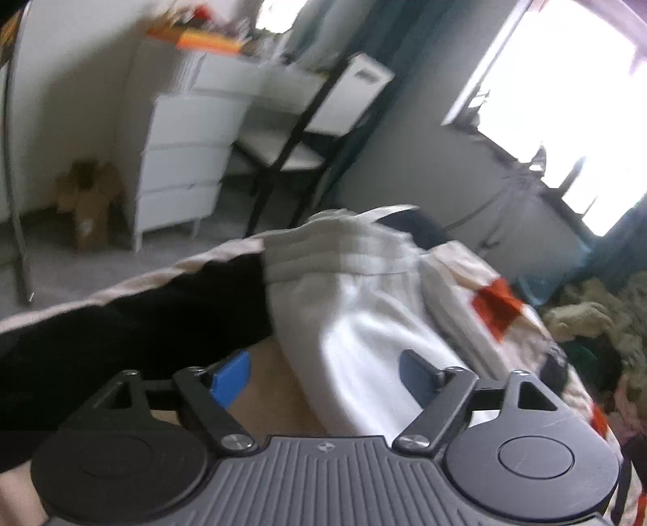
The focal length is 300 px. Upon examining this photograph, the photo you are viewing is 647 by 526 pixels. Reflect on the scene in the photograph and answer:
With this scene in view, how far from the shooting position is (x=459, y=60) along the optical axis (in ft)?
4.152

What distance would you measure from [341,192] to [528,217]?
1173mm

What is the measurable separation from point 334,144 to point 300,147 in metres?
0.186

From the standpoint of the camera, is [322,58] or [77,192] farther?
[322,58]

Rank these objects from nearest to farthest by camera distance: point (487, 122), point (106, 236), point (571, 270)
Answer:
point (106, 236) → point (571, 270) → point (487, 122)

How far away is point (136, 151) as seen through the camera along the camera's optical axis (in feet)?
2.650

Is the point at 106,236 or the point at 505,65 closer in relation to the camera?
the point at 106,236

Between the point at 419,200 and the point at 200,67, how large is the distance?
1344mm

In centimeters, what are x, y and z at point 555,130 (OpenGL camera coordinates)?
(130.8, 85.8, -118.9)

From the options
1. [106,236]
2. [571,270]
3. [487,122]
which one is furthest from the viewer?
[487,122]

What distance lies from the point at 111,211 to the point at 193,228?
412 millimetres

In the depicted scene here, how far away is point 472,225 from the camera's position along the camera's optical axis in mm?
1379

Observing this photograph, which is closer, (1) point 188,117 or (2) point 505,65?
(1) point 188,117

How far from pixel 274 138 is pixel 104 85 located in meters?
0.879

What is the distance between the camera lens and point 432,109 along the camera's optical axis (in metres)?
1.467

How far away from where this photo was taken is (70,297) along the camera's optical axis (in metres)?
0.772

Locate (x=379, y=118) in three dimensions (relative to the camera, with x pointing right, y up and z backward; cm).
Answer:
(31.2, 97.1, -160.8)

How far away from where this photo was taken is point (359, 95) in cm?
106.5

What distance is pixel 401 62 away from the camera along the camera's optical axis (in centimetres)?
138.0

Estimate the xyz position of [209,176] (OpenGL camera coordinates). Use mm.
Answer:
(-472, 412, -1080)

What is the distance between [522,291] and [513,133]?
934 millimetres

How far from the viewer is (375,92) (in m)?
1.112

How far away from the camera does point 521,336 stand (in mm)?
458
